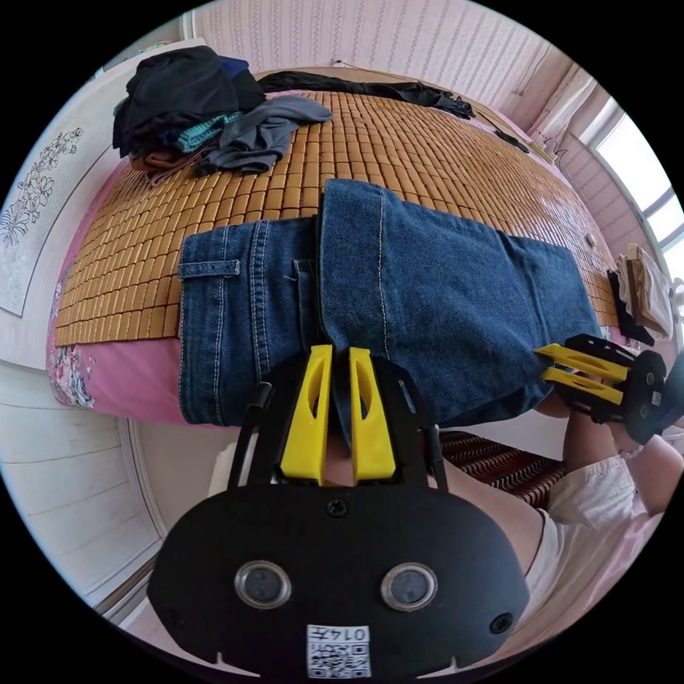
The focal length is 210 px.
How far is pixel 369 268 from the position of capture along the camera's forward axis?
0.183 metres

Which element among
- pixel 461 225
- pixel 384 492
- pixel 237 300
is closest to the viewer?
pixel 384 492

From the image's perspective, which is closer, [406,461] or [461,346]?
[406,461]

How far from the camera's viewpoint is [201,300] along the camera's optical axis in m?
0.166

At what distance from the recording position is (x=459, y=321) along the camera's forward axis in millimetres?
180

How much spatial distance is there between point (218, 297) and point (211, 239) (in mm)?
60

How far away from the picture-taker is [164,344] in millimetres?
199

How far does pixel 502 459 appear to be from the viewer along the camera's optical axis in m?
0.369

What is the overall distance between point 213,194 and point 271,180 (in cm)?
9.9

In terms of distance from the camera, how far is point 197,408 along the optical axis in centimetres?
15.8

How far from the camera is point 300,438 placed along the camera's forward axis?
0.069 metres

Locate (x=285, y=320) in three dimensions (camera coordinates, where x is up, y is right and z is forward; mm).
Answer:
(19, -50, 178)

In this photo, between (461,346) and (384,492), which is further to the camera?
(461,346)

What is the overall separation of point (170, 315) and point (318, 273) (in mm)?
199

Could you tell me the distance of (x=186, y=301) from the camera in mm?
163

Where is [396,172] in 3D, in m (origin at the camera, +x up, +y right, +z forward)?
(0.293, 0.093, 0.278)

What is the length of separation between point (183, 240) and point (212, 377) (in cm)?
21.9

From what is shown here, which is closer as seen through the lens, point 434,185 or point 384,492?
point 384,492

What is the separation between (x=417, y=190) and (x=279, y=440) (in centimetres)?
37.7

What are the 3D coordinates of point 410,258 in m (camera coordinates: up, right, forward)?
(0.086, 0.070, 0.195)

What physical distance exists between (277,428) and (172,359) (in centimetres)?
22.1

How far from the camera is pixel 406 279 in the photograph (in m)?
0.190

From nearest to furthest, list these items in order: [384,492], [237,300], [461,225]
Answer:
[384,492], [237,300], [461,225]
